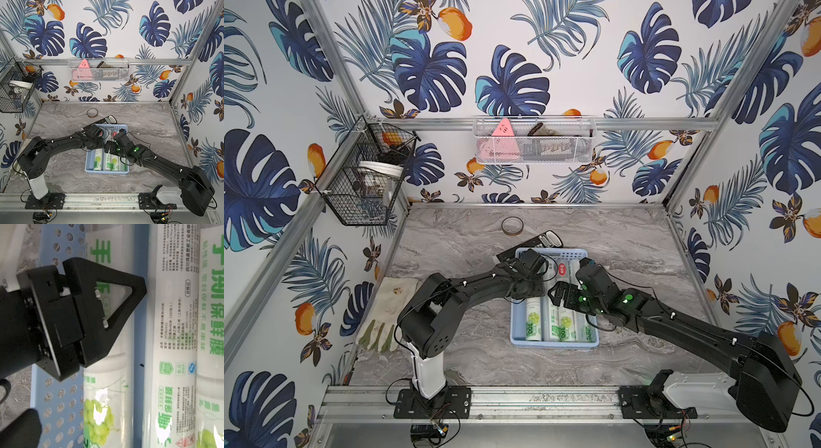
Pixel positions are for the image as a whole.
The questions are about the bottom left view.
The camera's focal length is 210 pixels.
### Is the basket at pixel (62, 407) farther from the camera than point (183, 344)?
yes

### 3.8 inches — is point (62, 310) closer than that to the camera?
no

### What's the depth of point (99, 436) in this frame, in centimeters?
around 20 centimeters

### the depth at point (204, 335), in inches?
around 6 inches

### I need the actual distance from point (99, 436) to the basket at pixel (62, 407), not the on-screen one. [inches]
around 3 inches

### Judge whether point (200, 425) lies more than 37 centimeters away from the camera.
no

